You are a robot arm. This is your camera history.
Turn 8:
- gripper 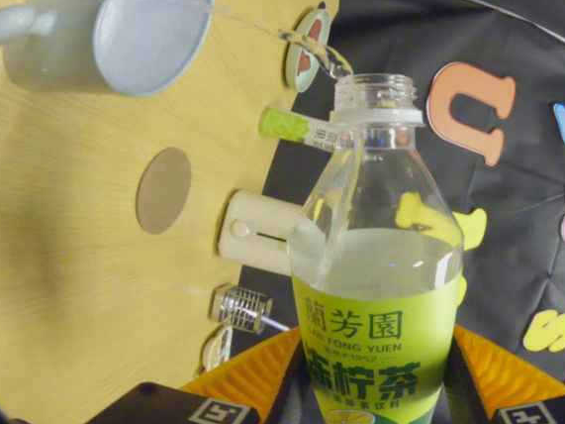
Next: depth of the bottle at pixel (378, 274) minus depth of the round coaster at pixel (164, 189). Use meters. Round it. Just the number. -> -0.23
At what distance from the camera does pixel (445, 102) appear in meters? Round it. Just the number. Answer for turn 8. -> 0.75
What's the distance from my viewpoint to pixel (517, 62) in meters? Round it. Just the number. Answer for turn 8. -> 0.71
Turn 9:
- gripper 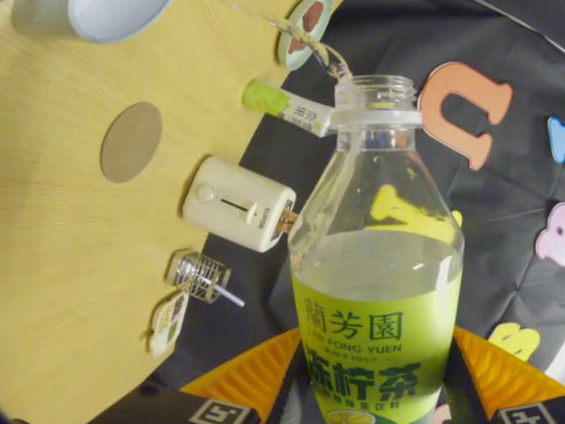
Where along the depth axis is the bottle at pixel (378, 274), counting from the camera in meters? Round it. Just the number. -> 0.09
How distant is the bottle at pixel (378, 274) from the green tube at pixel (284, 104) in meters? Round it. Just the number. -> 0.48
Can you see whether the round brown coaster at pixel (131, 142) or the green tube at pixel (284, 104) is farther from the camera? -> green tube
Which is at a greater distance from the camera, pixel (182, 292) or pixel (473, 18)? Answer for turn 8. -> pixel (473, 18)
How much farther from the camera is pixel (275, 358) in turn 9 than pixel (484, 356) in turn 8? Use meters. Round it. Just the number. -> 0.03
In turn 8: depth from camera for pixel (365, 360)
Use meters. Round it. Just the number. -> 0.09
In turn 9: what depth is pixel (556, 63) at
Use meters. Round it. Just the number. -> 0.70
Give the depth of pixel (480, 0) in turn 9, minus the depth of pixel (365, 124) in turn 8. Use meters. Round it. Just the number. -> 0.57
